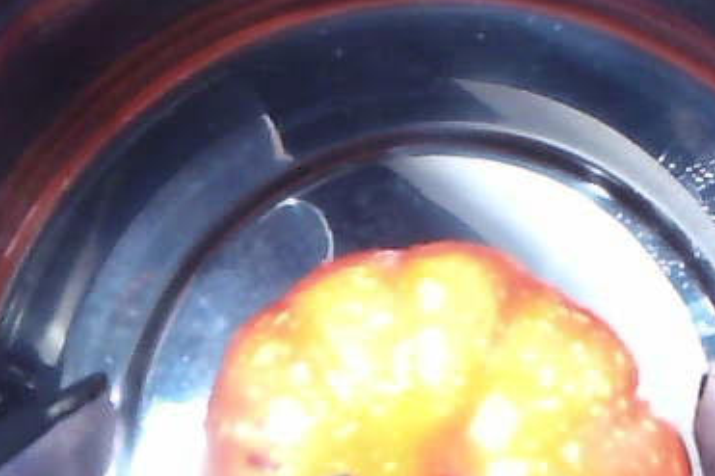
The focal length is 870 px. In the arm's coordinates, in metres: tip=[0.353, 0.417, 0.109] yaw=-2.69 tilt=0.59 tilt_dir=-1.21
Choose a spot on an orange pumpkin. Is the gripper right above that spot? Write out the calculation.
Orange pumpkin: at (451, 444)
Spot straight below the gripper: (407, 396)
Gap right in the image ≈ 0.004 m
Gap up in the image ≈ -0.006 m
Image right, in the arm's axes = (cos(yaw), sin(yaw)) = (cos(-2.69), sin(-2.69)) = (-0.900, -0.436)
Image up, in the arm's axes = (-sin(yaw), cos(yaw)) = (0.436, -0.900)
Move = gap right * image right + gap up * image up = 0.004 * (-0.900, -0.436) + (-0.006) * (0.436, -0.900) = (-0.006, 0.004) m
New position = tip + move = (0.353, 0.417) + (-0.006, 0.004) = (0.347, 0.421) m
Length of the move = sqrt((-0.006)^2 + 0.004^2) = 0.007 m
Lined up (within 0.02 m)? 0.007 < 0.02, so yes
